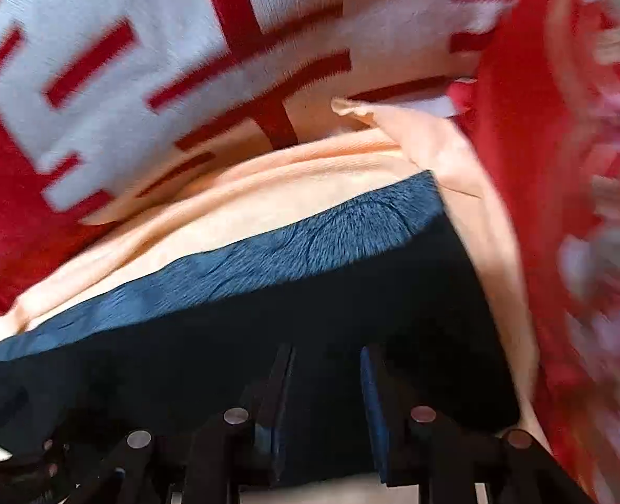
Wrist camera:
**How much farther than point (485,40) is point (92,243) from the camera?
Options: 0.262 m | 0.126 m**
0.126 m

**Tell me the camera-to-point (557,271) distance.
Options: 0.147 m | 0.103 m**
0.103 m

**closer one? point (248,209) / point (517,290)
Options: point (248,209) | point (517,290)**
point (517,290)

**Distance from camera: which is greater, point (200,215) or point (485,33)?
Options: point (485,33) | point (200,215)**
point (200,215)

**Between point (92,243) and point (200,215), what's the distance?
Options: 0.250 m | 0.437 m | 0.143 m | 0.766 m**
0.143 m

